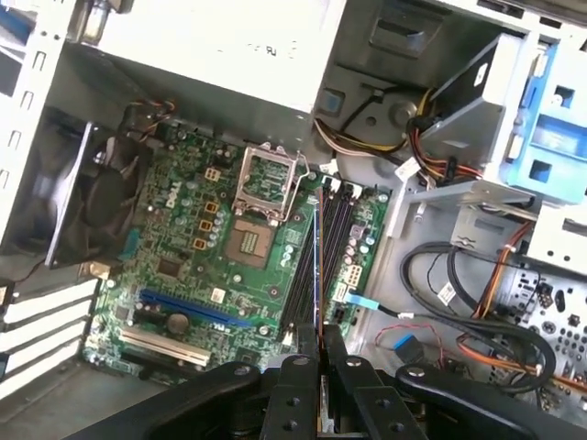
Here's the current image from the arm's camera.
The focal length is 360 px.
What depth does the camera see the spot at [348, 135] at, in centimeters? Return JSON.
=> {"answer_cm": 34.9}
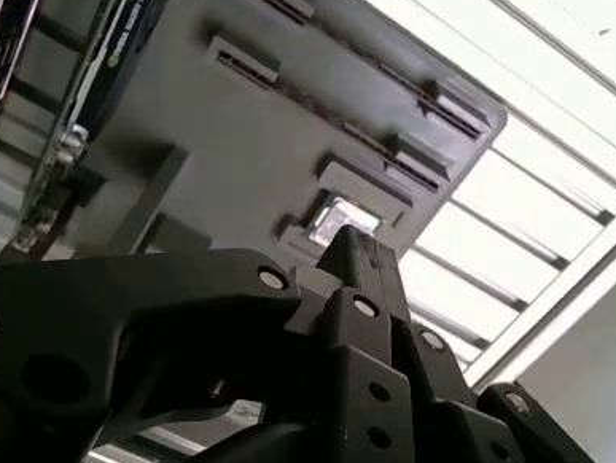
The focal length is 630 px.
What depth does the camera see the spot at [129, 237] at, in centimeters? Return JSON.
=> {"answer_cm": 27.6}
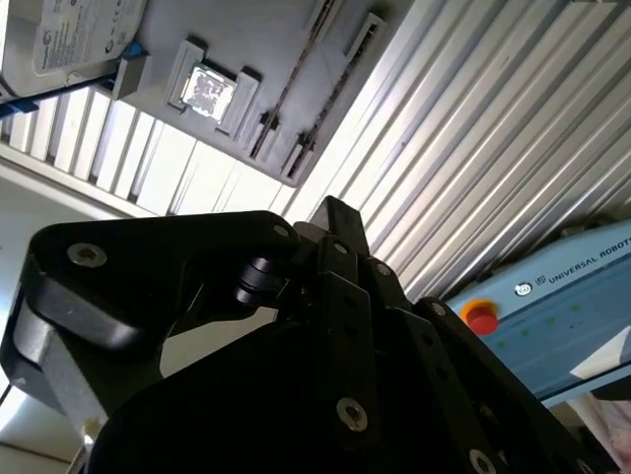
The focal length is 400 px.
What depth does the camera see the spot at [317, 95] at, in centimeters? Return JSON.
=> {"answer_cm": 33.2}
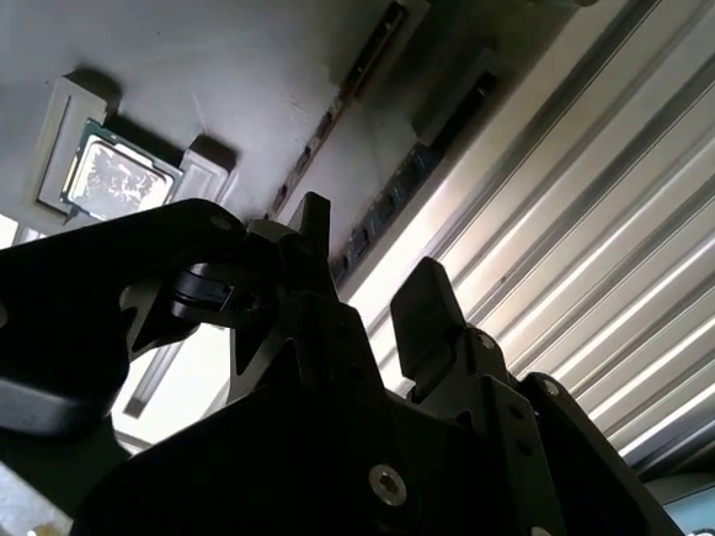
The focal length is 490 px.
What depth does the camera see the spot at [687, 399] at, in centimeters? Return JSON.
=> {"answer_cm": 26.9}
